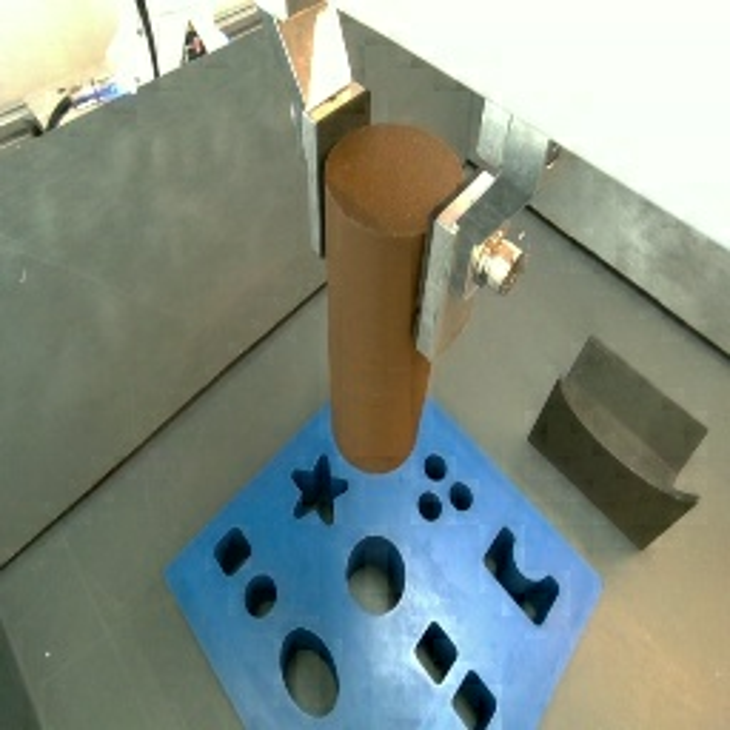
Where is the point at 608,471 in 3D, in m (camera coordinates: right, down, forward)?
(0.214, 0.066, 0.375)

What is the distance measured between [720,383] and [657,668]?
0.266 meters

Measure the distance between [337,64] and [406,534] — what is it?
10.21 inches

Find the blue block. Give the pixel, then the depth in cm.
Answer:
(392,585), 35.5 cm

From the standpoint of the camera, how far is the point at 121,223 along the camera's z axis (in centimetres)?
37.7

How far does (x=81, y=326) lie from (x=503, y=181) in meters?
0.374

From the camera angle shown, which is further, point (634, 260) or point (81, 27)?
point (81, 27)

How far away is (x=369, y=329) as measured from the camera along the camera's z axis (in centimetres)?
14.1

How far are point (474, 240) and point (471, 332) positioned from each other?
0.399 metres

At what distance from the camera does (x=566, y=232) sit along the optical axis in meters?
0.585

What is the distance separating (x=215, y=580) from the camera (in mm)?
313

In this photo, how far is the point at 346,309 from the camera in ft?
0.464

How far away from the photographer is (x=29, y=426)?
1.152 ft

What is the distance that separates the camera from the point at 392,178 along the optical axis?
12.9 centimetres

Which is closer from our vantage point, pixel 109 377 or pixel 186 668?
pixel 186 668

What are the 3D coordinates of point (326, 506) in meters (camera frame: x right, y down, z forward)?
(-0.025, 0.087, 0.377)

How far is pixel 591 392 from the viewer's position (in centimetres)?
43.6

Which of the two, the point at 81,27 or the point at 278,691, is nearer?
the point at 278,691
